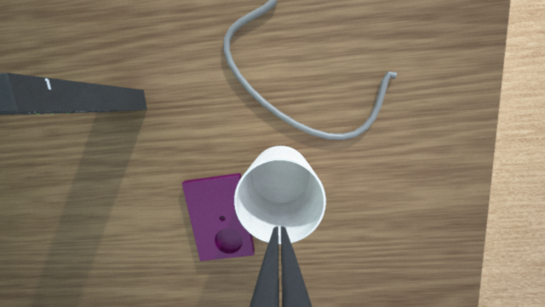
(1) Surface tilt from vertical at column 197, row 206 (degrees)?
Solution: 90°
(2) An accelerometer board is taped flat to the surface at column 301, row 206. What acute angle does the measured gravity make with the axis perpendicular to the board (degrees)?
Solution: 87°
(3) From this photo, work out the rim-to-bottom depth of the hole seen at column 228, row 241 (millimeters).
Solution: 8 millimetres
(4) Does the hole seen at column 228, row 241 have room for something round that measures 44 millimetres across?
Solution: no
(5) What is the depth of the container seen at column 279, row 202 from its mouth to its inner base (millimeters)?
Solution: 67 millimetres
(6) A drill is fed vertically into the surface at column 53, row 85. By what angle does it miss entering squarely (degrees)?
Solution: 90°
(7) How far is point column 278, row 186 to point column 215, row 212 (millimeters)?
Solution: 73 millimetres
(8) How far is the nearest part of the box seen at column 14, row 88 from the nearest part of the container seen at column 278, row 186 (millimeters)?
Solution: 119 millimetres
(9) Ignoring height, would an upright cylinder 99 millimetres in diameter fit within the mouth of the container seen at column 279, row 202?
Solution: no
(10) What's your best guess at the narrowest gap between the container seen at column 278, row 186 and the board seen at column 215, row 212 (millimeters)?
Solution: 11 millimetres
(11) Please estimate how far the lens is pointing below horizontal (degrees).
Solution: 78°
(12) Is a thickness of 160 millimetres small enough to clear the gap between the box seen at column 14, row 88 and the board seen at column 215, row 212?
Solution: no
